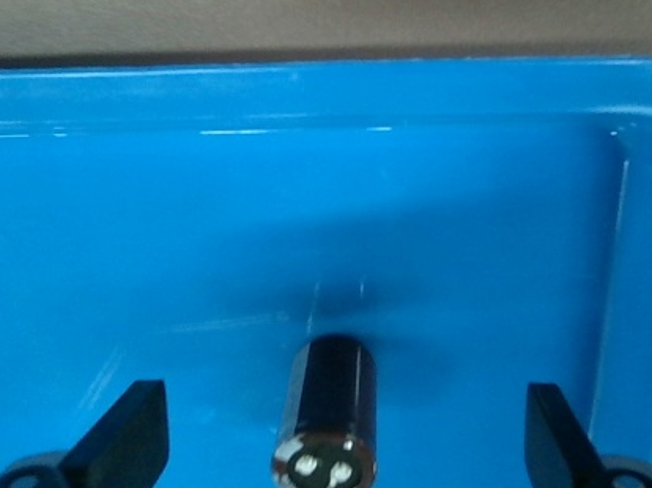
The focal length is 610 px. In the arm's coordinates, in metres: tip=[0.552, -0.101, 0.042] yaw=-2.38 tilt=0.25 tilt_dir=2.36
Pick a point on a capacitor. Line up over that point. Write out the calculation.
Capacitor: at (333, 422)
Spot straight below the gripper: (353, 319)
Error right in the picture ≈ -0.005 m
Error up in the picture ≈ -0.009 m
Picture right, in the arm's axes = (cos(yaw), sin(yaw)) = (cos(-2.38), sin(-2.38)) = (-0.724, -0.690)
Picture up, in the arm's axes = (-sin(yaw), cos(yaw)) = (0.690, -0.724)
Move = error right * picture right + error up * picture up = -0.005 * (-0.724, -0.690) + (-0.009) * (0.690, -0.724) = (-0.003, 0.010) m
Goal = tip + move = (0.552, -0.101) + (-0.003, 0.010) = (0.549, -0.091) m
Distance to move = sqrt((-0.003)^2 + 0.010^2) = 0.010 m
Already lined up (within 0.02 m)? 0.010 < 0.02, so yes
